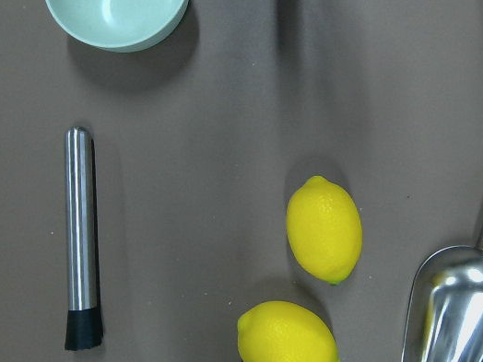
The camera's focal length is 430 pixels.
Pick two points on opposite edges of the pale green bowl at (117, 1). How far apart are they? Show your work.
Physical size ≈ 12.2 cm
Opposite edges: (48, 8), (185, 8)
Apparent size = 185 - 48 = 137 px
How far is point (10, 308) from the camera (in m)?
0.41
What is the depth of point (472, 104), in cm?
40.5
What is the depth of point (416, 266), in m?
0.40
